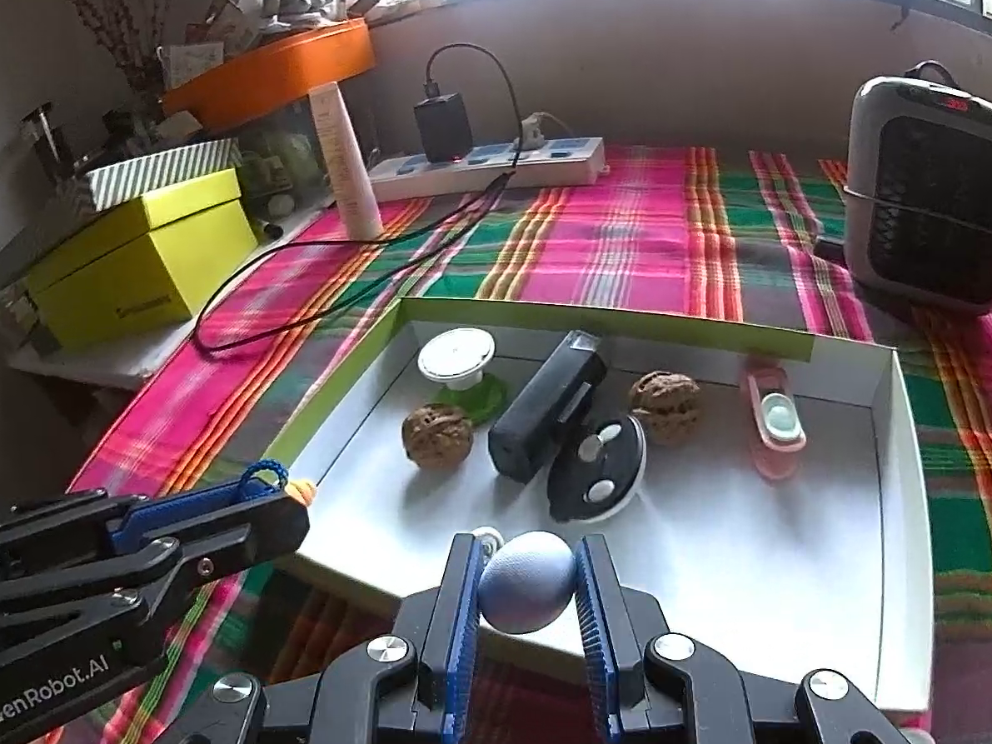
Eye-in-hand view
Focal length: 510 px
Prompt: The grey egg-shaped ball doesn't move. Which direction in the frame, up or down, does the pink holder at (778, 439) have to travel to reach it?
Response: down

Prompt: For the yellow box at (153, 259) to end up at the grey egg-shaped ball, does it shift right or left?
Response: right

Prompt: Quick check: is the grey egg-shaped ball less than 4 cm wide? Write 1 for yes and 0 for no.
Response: 1

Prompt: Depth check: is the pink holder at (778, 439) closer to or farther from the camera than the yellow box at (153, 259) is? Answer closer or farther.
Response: closer

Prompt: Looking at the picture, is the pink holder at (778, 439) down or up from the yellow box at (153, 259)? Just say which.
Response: down

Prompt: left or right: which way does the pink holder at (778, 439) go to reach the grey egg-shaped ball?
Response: left

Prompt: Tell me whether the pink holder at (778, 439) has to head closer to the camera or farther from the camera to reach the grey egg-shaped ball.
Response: closer

